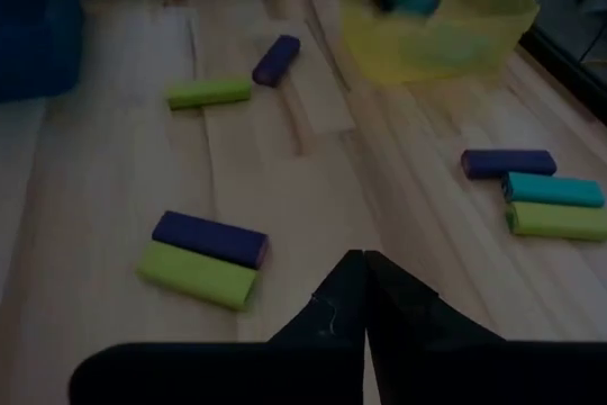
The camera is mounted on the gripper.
With the purple block seen at (x=272, y=68) as the destination, does the yellow-green block seen at (x=205, y=277) travel closer to the camera or farther from the camera?
farther

In the wrist camera image, which vertical direction is the green block seen at (x=215, y=91) from the yellow-green block seen at (x=205, y=277)? Reply with down or up.
up

In screen terms, is the purple block seen at (x=272, y=68) up or down from the yellow-green block seen at (x=205, y=277)?
up

